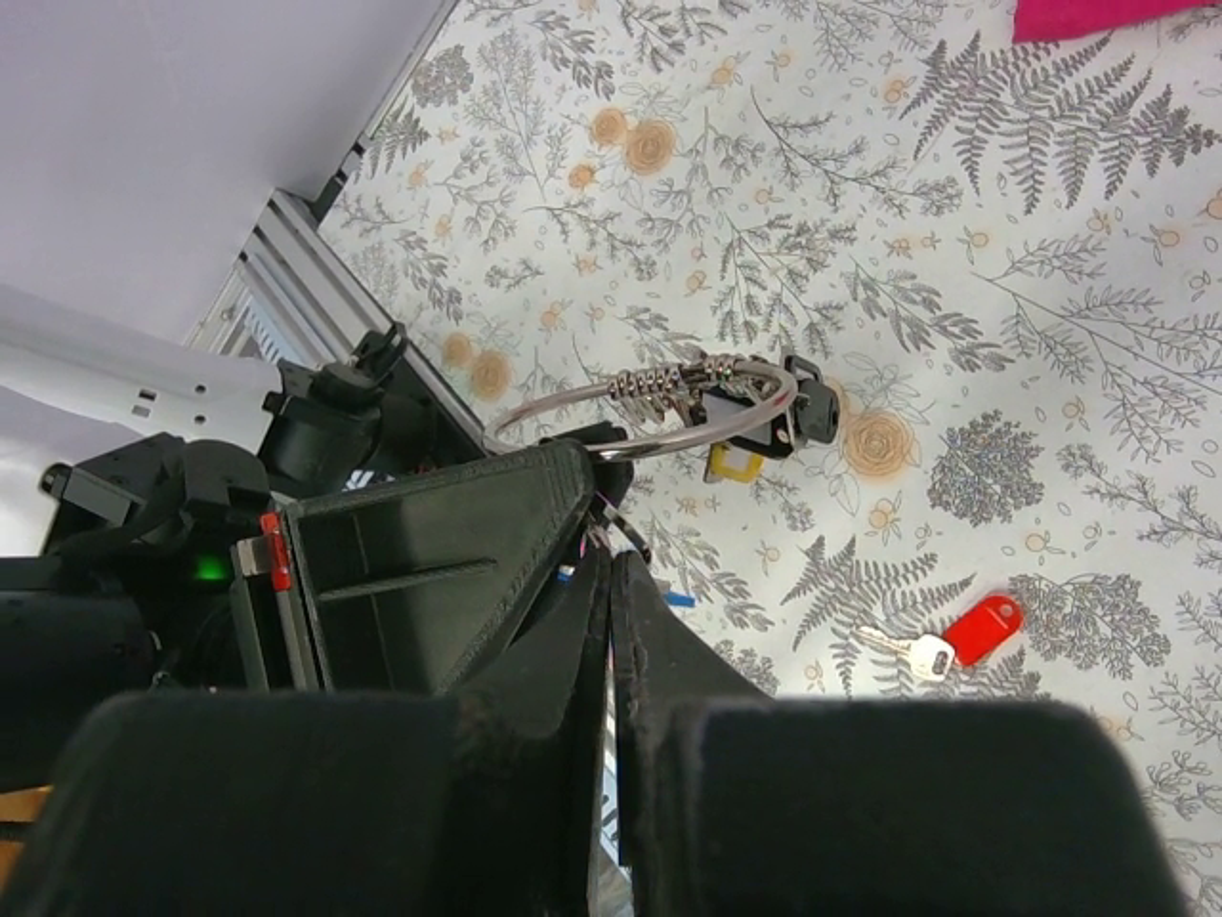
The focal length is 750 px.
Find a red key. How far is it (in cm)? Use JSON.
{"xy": [995, 619], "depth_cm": 39.4}
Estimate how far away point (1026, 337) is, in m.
0.40
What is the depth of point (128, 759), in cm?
3.3
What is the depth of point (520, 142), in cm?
57.6
